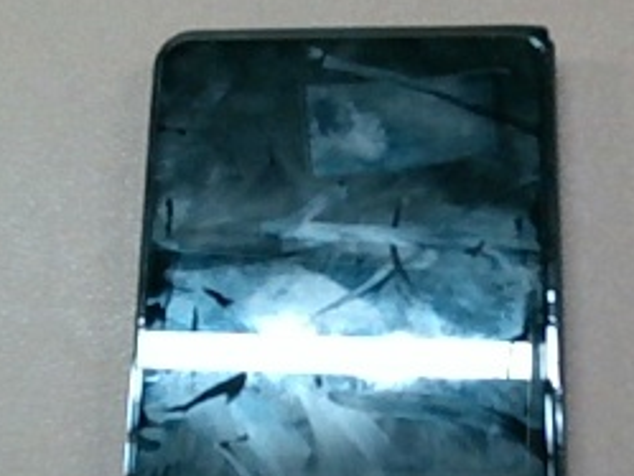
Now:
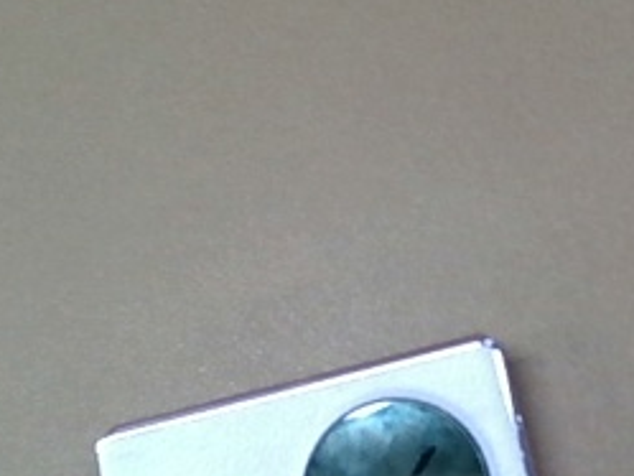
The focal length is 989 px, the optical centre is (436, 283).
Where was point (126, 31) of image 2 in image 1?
out of view
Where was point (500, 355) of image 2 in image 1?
moved
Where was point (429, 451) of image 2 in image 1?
moved
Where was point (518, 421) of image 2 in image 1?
moved
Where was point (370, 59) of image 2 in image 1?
out of view
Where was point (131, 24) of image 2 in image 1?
out of view
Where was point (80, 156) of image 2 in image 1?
out of view
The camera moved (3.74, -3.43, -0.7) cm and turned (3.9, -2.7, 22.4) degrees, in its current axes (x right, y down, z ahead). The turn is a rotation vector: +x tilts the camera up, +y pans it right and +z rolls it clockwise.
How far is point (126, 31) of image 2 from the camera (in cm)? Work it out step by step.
In image 1: out of view, so can't triangulate
Depth ≈ 21.6 cm
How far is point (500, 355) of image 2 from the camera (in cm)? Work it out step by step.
In image 1: it moved, so can't triangulate
Depth ≈ 18.2 cm
